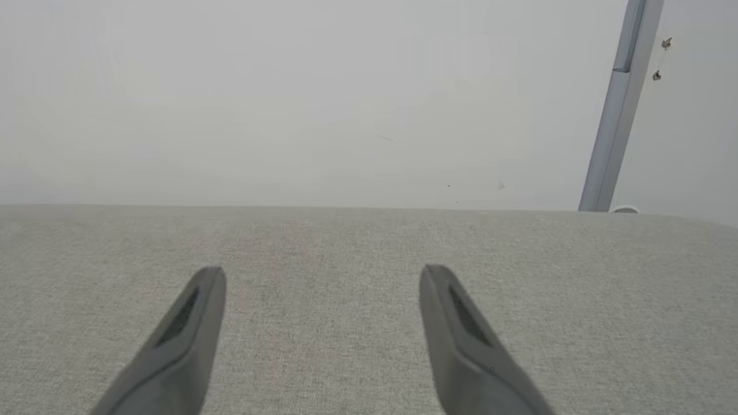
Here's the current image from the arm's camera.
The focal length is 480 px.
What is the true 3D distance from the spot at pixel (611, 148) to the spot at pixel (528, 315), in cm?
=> Looks like 45.8 cm.
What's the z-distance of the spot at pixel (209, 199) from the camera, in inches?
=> Its depth is about 25.9 in.
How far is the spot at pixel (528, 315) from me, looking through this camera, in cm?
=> Roughly 31.6 cm.
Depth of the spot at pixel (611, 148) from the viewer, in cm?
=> Its depth is about 68.7 cm.
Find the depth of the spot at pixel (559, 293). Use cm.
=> The spot at pixel (559, 293) sits about 34.1 cm away.
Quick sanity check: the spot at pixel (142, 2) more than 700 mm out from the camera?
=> no
